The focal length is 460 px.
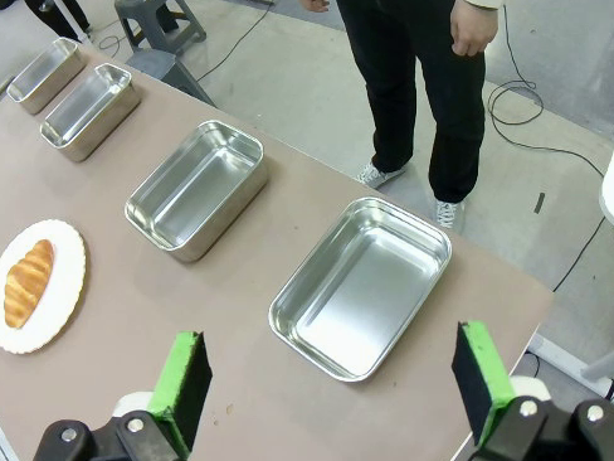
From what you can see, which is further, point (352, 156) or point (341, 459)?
point (352, 156)

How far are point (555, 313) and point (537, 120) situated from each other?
0.79 metres

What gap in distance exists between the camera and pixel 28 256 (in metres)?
0.62

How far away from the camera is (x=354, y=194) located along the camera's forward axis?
569 mm

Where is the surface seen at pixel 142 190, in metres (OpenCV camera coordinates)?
(-0.224, -0.053, 0.589)

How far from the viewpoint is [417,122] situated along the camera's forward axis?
1.75 metres

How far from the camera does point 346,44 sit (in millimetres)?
2078

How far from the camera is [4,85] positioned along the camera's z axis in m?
2.64

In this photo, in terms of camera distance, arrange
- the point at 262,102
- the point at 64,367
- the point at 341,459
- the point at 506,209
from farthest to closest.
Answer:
the point at 262,102
the point at 506,209
the point at 64,367
the point at 341,459

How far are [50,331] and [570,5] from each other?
2587mm

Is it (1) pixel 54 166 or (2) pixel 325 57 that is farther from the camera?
(2) pixel 325 57

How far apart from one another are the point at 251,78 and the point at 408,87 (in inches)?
42.68

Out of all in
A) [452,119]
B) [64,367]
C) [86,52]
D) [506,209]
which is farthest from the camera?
[506,209]

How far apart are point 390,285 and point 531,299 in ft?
0.53

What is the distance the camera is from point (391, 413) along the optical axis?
0.44 metres

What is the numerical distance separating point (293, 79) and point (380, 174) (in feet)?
2.43

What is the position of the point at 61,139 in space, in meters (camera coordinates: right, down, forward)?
(-0.464, -0.168, 0.756)

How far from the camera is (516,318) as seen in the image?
451 mm

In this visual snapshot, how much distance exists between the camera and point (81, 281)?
58.4 cm

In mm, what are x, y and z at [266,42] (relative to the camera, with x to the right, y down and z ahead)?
(-216, -984, 2233)

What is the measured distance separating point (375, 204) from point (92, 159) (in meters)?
0.51

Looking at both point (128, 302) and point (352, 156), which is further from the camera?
point (352, 156)

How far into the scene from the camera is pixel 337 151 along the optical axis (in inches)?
70.01
